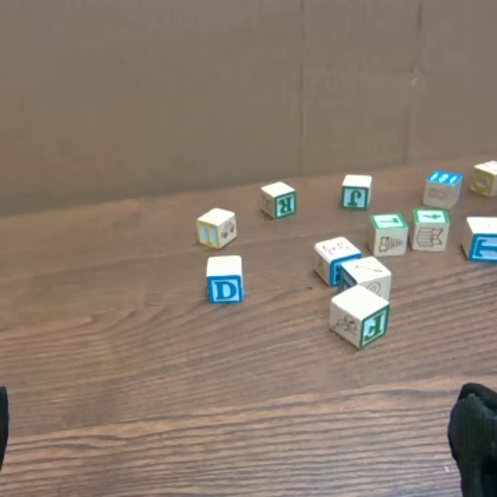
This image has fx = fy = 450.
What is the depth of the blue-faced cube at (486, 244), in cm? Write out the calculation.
Physical size ≈ 4.1 cm
Edge pixels: (486, 217), (486, 261)
Apparent size = 261 − 217 = 44 px
Depth = focal length × physical size ÷ apparent size = 450 × 4.1 ÷ 44 = 41.9 cm
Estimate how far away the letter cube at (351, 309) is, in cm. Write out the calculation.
Physical size ≈ 4.7 cm
Edge pixels: (333, 297), (385, 333)
Apparent size = √((385 − 333)² + (333 − 297)²) = 63 px
Depth = focal length × physical size ÷ apparent size = 450 × 4.7 ÷ 63 = 33.6 cm
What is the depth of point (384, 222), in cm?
43.0
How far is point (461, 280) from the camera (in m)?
0.387
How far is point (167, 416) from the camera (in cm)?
29.8
